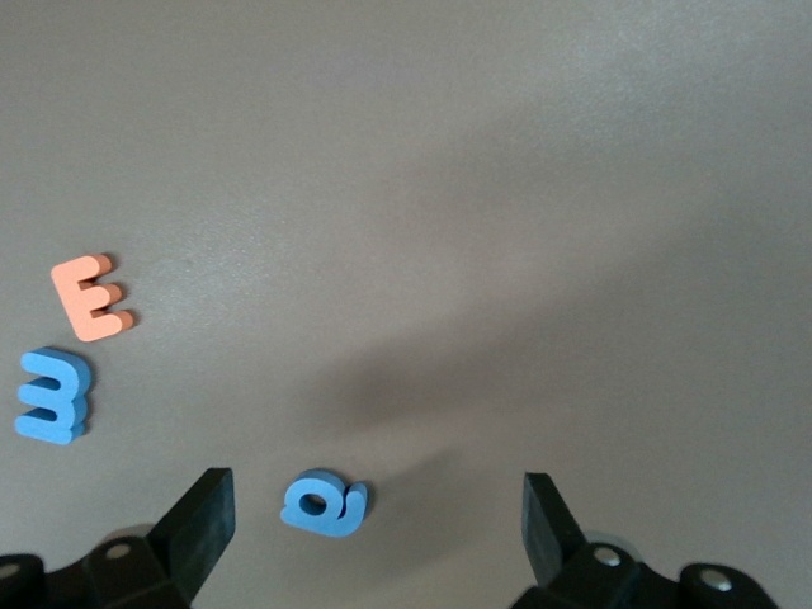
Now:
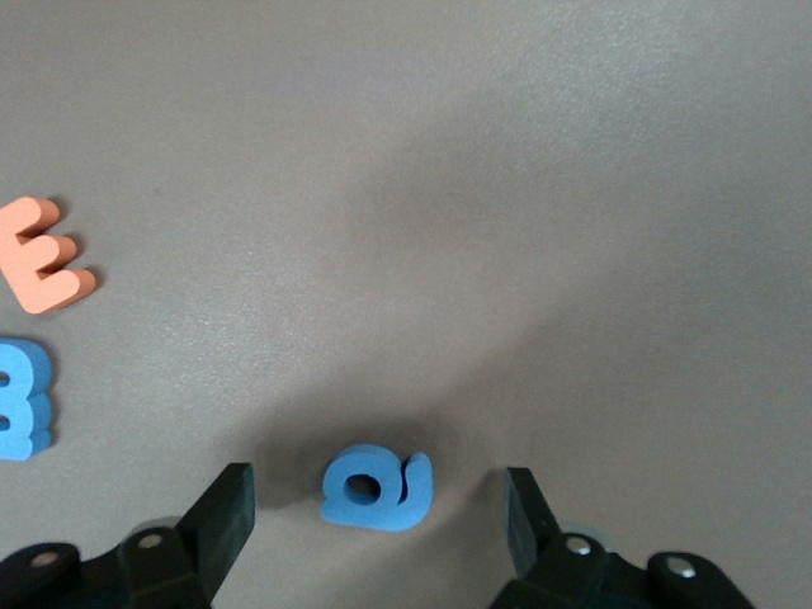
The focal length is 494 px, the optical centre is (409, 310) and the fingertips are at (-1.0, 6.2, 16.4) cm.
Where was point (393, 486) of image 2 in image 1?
[336, 505]
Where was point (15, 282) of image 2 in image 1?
[73, 316]
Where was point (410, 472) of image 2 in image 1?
[349, 496]
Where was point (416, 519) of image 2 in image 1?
[350, 530]
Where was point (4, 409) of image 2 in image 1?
[53, 406]
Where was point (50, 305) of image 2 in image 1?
[97, 337]
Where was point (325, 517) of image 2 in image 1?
[283, 520]
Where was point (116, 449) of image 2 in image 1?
[133, 444]
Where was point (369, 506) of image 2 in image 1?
[317, 517]
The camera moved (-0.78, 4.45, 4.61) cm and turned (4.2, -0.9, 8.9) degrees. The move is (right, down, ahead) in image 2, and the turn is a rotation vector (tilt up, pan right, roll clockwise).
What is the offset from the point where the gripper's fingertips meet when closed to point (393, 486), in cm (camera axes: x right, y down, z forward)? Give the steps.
In image 1: (336, 505)
Lens distortion: small
With the camera's turn undone = (336, 505) rotated by (-4.2, 0.9, -8.9) degrees = (376, 556)
Parallax in y = 556 - 486 = 70 px
Pixels from centre = 556 - 310 = 246 px
Depth = (focal length × move down - pixels from centre × move ahead) / parallax = (494 × 4.45 - 246 × 4.61) / 70 = (2198.3 - 1134.06) / 70 = 1064.24 / 70 = 15.2 cm
Right of the camera = (x - centre x) × depth / focal length = (393 - 409) × 15.2 / 494 = -0.5 cm
Down from the camera = (y - centre y) × depth / focal length = (486 - 310) × 15.2 / 494 = 5.4 cm
Offset = (right, down, depth) - fingertips = (-0.5, 5.4, 15.2) - (-1.0, 6.2, 16.4) = (0.5, -0.8, -1.2) cm
Between the fingers? yes
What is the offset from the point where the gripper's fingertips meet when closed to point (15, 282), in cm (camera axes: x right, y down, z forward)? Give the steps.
In image 1: (73, 316)
Lens distortion: small
With the camera's turn undone = (73, 316) rotated by (-4.2, 0.9, -8.9) degrees = (90, 403)
Parallax in y = 403 - 282 = 121 px
Pixels from centre = 403 - 310 = 93 px
Depth = (focal length × move down - pixels from centre × move ahead) / parallax = (494 × 4.45 - 93 × 4.61) / 121 = (2198.3 - 428.73) / 121 = 1769.57 / 121 = 14.6 cm
Right of the camera ≈ -11.8 cm
Down from the camera ≈ -0.8 cm
Offset = (right, down, depth) - fingertips = (-11.8, -0.8, 14.6) - (-1.0, 6.2, 16.4) = (-10.8, -7.0, -1.8) cm
Between the fingers? no
